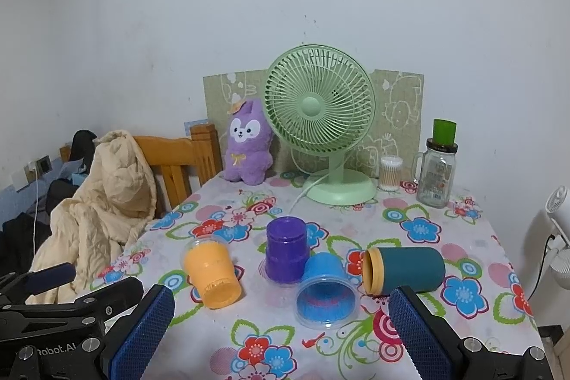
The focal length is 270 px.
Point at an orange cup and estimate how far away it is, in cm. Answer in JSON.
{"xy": [213, 273], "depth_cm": 31.6}
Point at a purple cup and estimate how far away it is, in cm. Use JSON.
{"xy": [286, 248], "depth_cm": 33.5}
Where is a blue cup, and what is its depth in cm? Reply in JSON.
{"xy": [324, 289], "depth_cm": 33.9}
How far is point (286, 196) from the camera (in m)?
0.607
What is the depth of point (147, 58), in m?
0.686
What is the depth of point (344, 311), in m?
0.300
